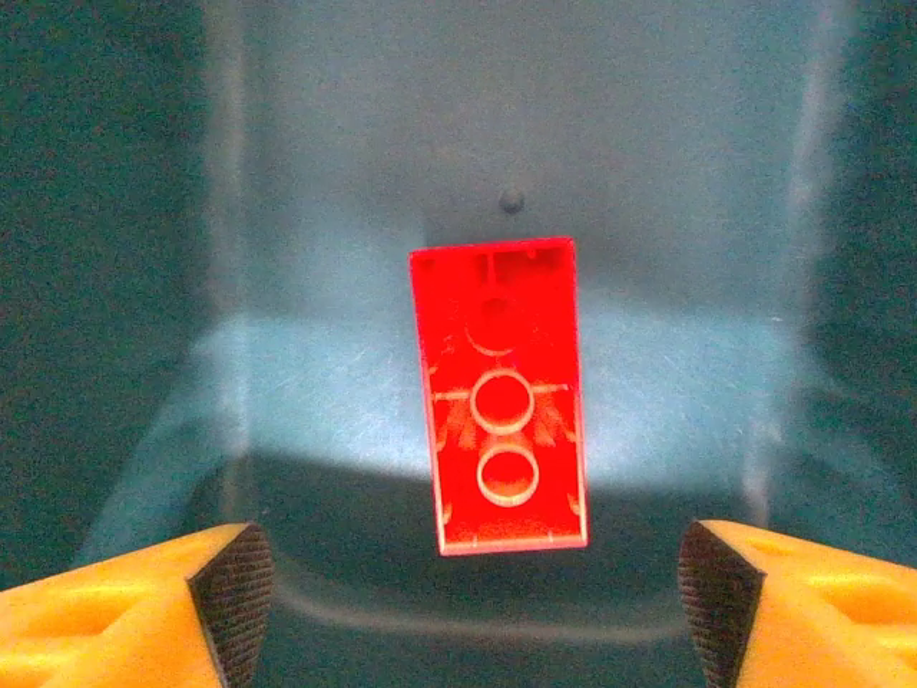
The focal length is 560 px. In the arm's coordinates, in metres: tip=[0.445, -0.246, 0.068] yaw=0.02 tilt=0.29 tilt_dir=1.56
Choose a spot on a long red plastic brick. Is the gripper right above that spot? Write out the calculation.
Long red plastic brick: pixel (495, 304)
Going straight down, the gripper lands at: (472, 491)
Gap right in the image ≈ 0.005 m
Gap up in the image ≈ 0.039 m
Image right, in the arm's axes = (cos(yaw), sin(yaw)) = (cos(0.02), sin(0.02)) = (1.000, 0.020)
Image up, in the arm's axes = (-sin(yaw), cos(yaw)) = (-0.020, 1.000)
Move = gap right × image right + gap up × image up = 0.005 × (1.000, 0.020) + 0.039 × (-0.020, 1.000) = (0.004, 0.039) m
New position = tip + move = (0.445, -0.246) + (0.004, 0.039) = (0.449, -0.207) m
Length of the move = √(0.004² + 0.039²) = 0.039 m
Lined up (within 0.02 m)? 0.039 ≥ 0.02, so no
